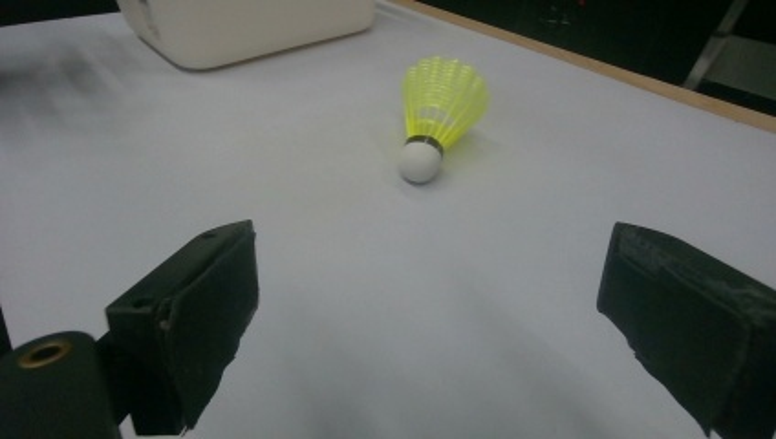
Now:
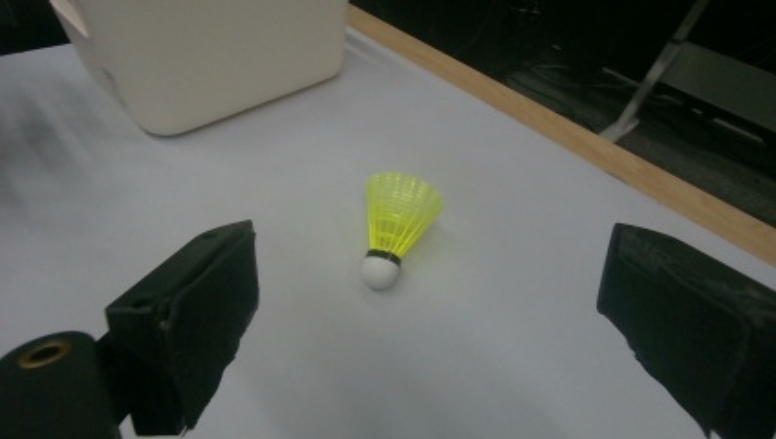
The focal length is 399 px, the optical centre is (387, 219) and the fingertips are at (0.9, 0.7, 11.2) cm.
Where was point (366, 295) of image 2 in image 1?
[403, 188]
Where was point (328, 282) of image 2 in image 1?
[362, 178]
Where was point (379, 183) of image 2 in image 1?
[417, 72]
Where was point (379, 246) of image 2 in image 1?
[419, 132]
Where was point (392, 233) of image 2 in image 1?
[433, 119]
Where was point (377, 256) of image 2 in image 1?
[418, 142]
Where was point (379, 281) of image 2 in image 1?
[418, 169]
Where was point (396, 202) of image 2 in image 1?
[435, 86]
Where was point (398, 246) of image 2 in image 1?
[439, 133]
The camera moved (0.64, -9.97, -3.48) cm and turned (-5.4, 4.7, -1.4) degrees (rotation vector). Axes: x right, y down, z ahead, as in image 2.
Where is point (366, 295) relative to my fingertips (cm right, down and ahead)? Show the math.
Match in image 1: (403, 188)
Lens distortion: small
With the camera's turn undone = (403, 188) rotated by (5.4, -4.7, 1.4) degrees = (371, 150)
Shift in y = 150 - 295 = -145 px
Pixels from centre = 150 - 219 = -69 px
Depth = (focal length × move down - pixels from centre × move ahead) / shift = (399 × (-9.97) - (-69) × (-3.48)) / (-145) = (-3978.03 - 240.12) / (-145) = -4218.15 / (-145) = 29.1 cm
Right of the camera = (x - centre x) × depth / focal length = (366 - 387) × 29.1 / 399 = -1.5 cm
Down from the camera = (y - centre y) × depth / focal length = (295 - 219) × 29.1 / 399 = 5.5 cm
Offset = (right, down, depth) - fingertips = (-1.5, 5.5, 29.1) - (0.9, 0.7, 11.2) = (-2.4, 4.8, 17.9) cm
Would the fingertips close on that exact spot? no
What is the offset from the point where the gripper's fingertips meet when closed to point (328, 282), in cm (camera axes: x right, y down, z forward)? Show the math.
Match in image 1: (362, 178)
Lens distortion: small
With the camera's turn undone = (362, 178) rotated by (5.4, -4.7, 1.4) degrees = (330, 138)
Shift in y = 138 - 282 = -144 px
Pixels from centre = 138 - 219 = -81 px
Depth = (focal length × move down - pixels from centre × move ahead) / shift = (399 × (-9.97) - (-81) × (-3.48)) / (-144) = (-3978.03 - 281.88) / (-144) = -4259.91 / (-144) = 29.6 cm
Right of the camera = (x - centre x) × depth / focal length = (328 - 387) × 29.6 / 399 = -4.4 cm
Down from the camera = (y - centre y) × depth / focal length = (282 - 219) × 29.6 / 399 = 4.7 cm
Offset = (right, down, depth) - fingertips = (-4.4, 4.7, 29.6) - (0.9, 0.7, 11.2) = (-5.3, 4.0, 18.4) cm
Would the fingertips close on that exact spot? no
